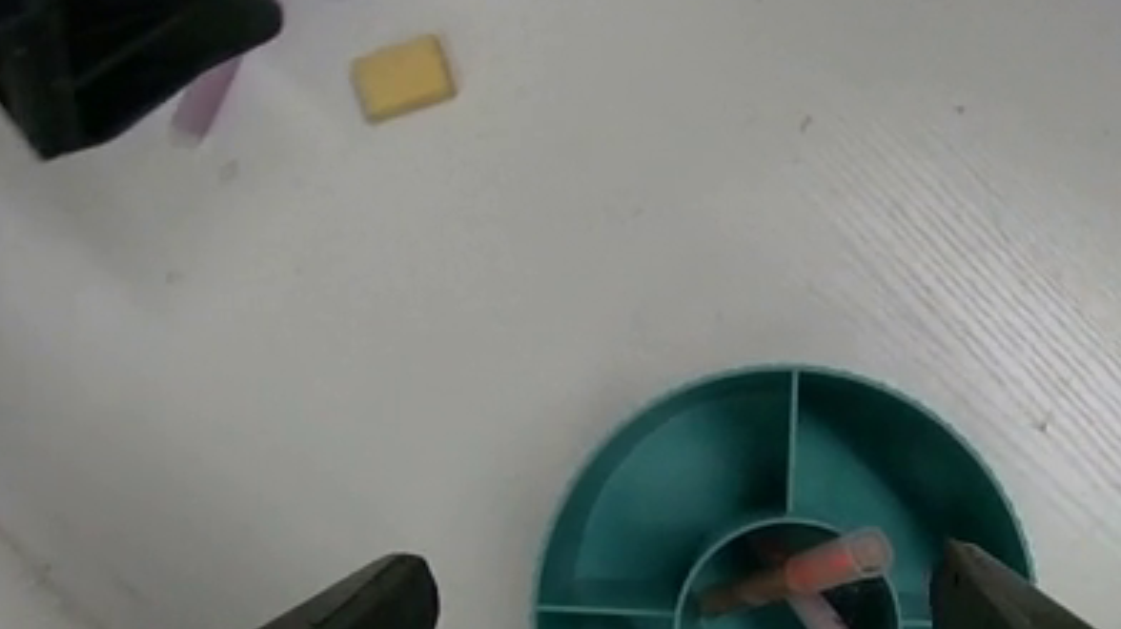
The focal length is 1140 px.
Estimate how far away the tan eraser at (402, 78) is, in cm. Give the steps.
True size ≈ 3.5 cm
Endpoints: (357, 94), (446, 64)
Size in the image = sqrt((446 - 357)^2 + (94 - 64)^2) = 94 px
Depth = focal length * true size / size in the image = 1140 * 3.5 / 94 = 42.4 cm
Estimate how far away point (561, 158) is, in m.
0.428
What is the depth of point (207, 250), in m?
0.429
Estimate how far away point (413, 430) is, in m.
0.427
